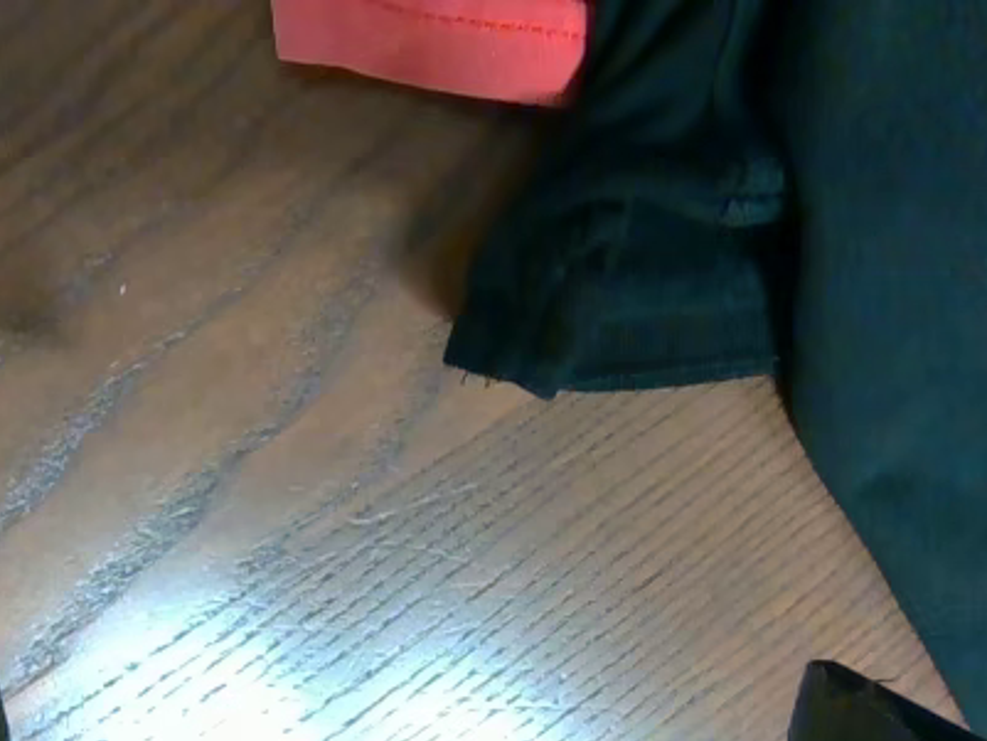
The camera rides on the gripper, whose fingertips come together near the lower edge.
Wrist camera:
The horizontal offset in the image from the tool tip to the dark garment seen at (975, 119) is 10.6cm to the right.
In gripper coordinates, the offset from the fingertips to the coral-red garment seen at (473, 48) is 1.4cm to the right, 7.6cm up and 8.5cm forward.
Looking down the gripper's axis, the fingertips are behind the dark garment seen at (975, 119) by 8.4cm.
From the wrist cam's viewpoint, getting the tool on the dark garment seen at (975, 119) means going up.
